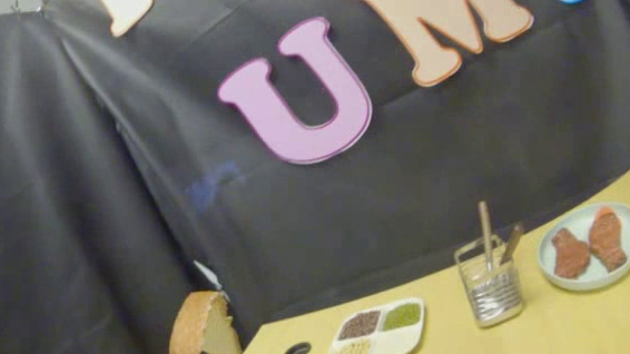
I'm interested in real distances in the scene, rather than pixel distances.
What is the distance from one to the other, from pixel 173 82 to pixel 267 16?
13.18 inches

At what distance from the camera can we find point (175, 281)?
0.84 meters

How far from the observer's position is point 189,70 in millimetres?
890

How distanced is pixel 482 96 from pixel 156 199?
882 mm

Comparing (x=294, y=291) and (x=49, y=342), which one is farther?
(x=294, y=291)

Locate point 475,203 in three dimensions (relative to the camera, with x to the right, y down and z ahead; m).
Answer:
(0.372, 0.053, 0.773)

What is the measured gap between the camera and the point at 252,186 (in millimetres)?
906

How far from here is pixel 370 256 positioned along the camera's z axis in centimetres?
86.1

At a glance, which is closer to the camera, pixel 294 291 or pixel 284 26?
pixel 284 26

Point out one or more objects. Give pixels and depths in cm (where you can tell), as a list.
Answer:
- pale plate (591, 246)
- bread slice (202, 330)
- small white dish (380, 332): 56.1 cm
- clear cup (491, 282)

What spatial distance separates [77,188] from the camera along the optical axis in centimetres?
74.7

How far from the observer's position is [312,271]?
2.964 ft

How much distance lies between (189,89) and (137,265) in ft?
1.78

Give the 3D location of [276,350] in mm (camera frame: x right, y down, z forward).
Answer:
(-57, 404, 674)

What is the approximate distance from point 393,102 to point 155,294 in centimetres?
75.9

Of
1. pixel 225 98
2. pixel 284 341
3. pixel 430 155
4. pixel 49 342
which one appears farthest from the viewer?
pixel 225 98

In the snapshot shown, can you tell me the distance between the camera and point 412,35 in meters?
0.73

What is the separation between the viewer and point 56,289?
1.859 ft
